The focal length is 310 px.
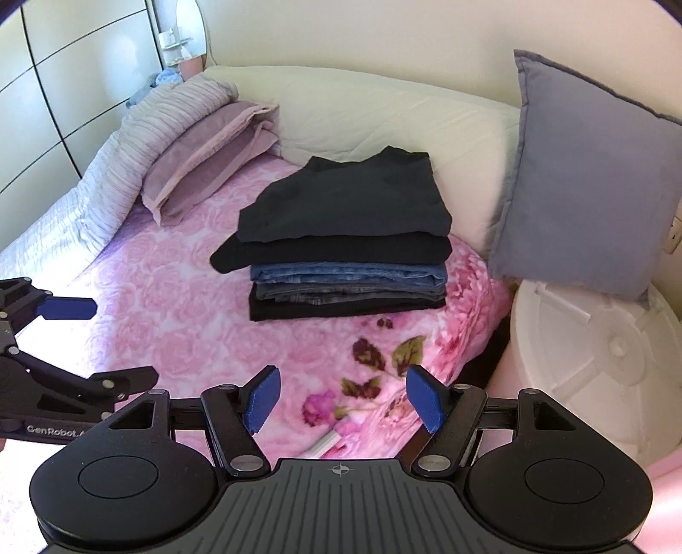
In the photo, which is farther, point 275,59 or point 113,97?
point 113,97

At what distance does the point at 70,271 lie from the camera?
72.1 cm

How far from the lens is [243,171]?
2.847 feet

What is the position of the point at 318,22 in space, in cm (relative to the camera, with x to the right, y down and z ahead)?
(-5.0, -80.1, 67.9)

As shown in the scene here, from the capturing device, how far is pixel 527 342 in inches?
17.48

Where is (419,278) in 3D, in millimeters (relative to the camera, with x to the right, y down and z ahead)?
(126, -29, 472)

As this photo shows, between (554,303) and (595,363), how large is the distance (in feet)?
0.446

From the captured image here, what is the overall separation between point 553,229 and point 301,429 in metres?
0.529

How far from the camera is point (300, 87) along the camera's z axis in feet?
2.375

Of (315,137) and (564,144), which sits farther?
(315,137)

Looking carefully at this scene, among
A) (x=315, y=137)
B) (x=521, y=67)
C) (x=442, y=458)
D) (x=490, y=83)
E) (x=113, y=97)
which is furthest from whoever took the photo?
(x=113, y=97)

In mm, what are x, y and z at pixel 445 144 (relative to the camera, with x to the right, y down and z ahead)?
(213, -297, 550)

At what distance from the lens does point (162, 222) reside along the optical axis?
2.514ft

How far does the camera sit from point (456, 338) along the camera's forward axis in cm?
53.5

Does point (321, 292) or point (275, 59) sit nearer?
point (321, 292)

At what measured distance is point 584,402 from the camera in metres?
0.377

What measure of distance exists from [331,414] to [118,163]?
2.761 feet

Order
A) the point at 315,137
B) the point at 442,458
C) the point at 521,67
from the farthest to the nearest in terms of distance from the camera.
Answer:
the point at 315,137, the point at 521,67, the point at 442,458

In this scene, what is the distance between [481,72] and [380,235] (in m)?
0.488

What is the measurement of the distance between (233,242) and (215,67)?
108.1 cm

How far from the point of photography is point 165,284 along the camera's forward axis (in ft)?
2.097

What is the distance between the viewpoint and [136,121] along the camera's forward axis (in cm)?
74.5

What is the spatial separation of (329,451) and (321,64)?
39.53 inches
